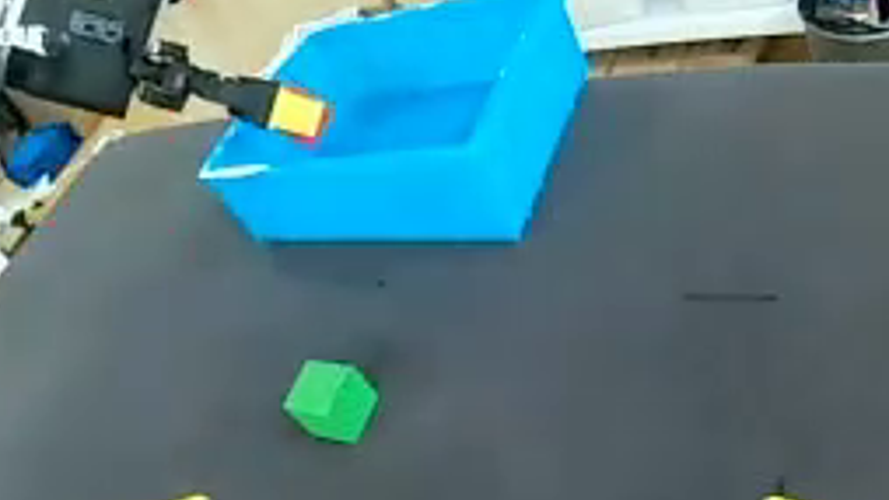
The real width of the green cube at (330,400) is roughly 4.2 cm.
The depth of the green cube at (330,400) is 34.7 cm.
